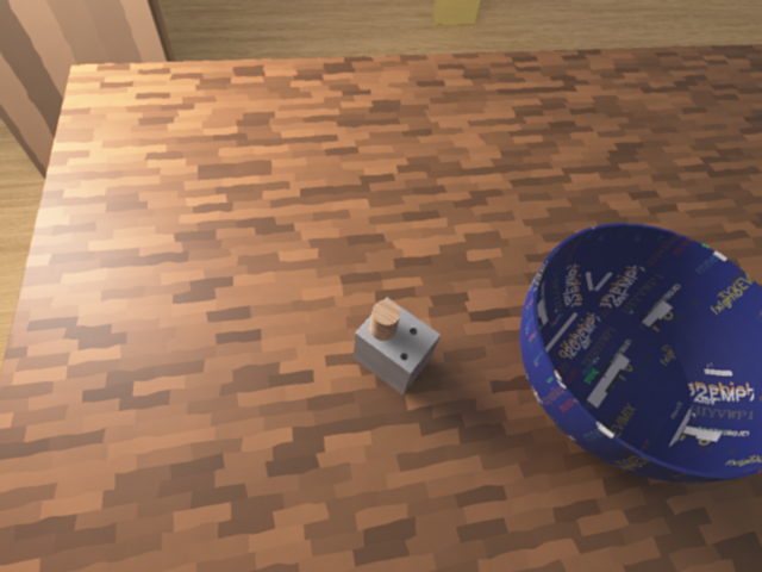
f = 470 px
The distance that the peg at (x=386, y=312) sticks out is 3.4 cm.
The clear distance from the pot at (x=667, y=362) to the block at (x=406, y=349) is 7.9 cm.
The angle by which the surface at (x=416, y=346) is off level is 0°.
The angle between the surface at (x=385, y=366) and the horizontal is 90°.
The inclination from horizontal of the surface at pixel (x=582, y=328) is 0°.
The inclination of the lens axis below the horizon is 58°.
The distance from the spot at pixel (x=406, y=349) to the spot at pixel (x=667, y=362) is 31.3 cm.
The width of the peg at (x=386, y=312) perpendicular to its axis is 2.6 cm.
